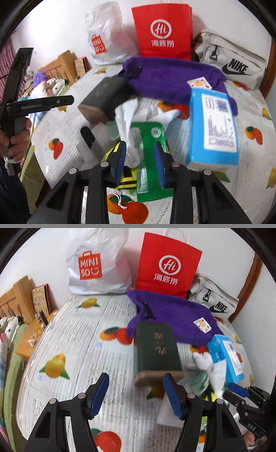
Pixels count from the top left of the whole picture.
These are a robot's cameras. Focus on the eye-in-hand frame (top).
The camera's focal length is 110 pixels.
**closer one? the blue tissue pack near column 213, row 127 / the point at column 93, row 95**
the blue tissue pack near column 213, row 127

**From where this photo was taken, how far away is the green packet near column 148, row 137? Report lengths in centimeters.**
15.3 cm

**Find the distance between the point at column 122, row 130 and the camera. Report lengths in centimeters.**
13.8 cm

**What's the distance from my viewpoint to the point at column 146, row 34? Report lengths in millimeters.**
339 mm

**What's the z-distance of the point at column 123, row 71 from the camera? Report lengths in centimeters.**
34.4 cm

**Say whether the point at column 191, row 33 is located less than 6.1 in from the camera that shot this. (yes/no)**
no

